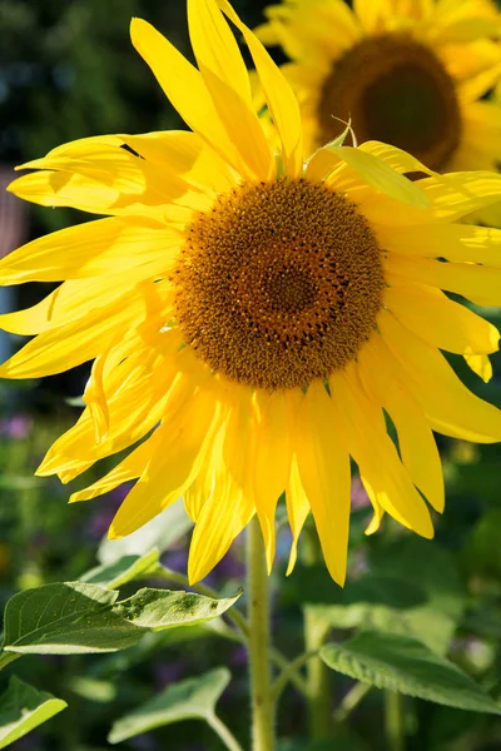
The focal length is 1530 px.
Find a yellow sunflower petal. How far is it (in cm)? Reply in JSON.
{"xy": [325, 476], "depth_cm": 75.6}
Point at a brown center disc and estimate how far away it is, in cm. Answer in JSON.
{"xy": [278, 283], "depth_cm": 75.4}
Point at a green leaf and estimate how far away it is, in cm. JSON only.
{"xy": [172, 608], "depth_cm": 63.9}
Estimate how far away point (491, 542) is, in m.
1.06
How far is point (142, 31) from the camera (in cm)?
67.3
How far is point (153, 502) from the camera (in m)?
0.74
